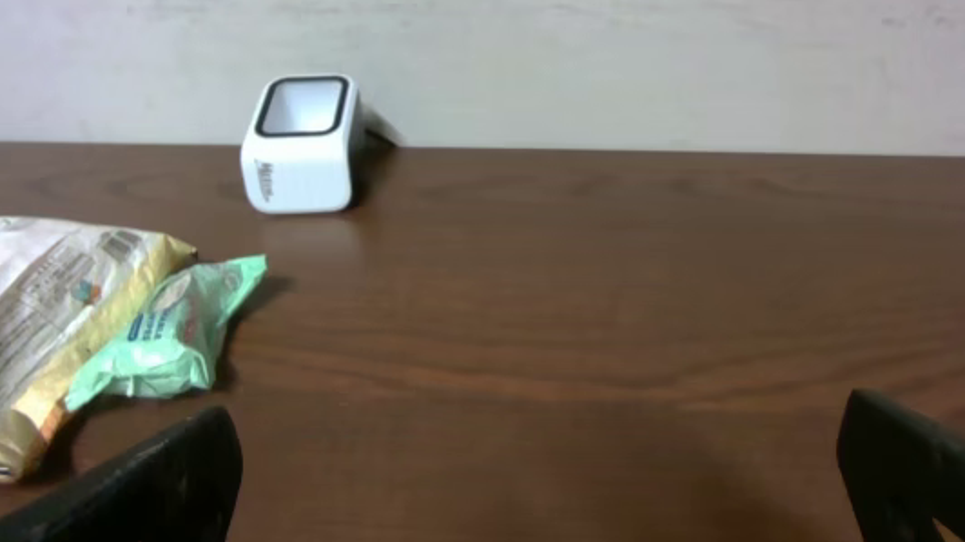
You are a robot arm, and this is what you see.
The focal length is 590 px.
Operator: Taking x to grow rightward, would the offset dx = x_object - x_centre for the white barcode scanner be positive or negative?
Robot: Negative.
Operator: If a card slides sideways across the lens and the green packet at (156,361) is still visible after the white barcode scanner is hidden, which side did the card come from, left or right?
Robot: Right.
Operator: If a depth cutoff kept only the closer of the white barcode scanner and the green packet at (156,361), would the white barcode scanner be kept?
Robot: No.
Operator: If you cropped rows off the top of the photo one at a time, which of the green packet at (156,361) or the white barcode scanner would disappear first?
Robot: The white barcode scanner.
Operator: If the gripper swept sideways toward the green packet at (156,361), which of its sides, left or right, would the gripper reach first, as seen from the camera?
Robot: Right.
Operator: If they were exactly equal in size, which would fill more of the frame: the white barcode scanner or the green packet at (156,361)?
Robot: The green packet.
